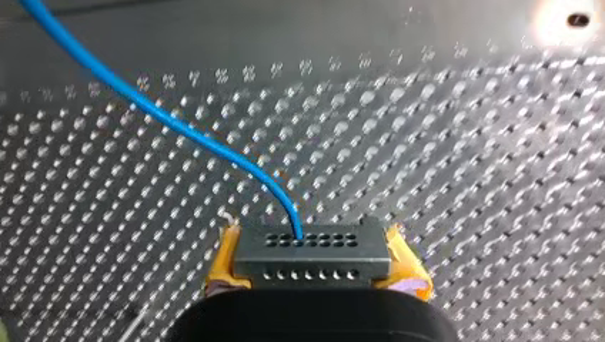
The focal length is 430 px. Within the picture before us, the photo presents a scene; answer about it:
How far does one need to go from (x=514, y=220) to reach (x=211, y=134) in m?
0.227

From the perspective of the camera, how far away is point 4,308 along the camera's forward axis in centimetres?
41.6

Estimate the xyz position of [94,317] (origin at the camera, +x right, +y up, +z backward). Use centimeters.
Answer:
(-19.5, -12.5, -40.2)

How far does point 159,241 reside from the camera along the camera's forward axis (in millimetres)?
360

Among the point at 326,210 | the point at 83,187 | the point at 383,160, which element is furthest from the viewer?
the point at 83,187

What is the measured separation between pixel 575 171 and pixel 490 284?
10.2cm

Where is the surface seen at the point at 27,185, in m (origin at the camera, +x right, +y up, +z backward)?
(-0.230, -0.002, -0.359)

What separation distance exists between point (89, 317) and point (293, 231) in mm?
355

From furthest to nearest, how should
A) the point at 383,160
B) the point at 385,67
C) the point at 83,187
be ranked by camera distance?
1. the point at 83,187
2. the point at 383,160
3. the point at 385,67

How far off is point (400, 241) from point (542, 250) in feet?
0.761

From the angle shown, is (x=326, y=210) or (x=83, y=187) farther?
(x=83, y=187)

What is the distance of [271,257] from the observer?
121 millimetres

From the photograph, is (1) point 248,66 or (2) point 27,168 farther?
(2) point 27,168

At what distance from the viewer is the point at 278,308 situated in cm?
8.5

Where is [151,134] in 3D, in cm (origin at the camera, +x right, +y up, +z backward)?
(-11.5, 3.7, -32.5)

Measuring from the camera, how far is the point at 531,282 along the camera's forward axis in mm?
327

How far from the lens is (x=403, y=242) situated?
0.134m

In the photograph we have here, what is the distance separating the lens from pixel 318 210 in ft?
1.080

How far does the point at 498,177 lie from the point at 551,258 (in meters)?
0.076

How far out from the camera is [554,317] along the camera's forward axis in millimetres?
332

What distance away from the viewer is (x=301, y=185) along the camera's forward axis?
12.71 inches

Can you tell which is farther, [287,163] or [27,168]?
[27,168]

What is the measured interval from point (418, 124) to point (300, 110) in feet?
0.270
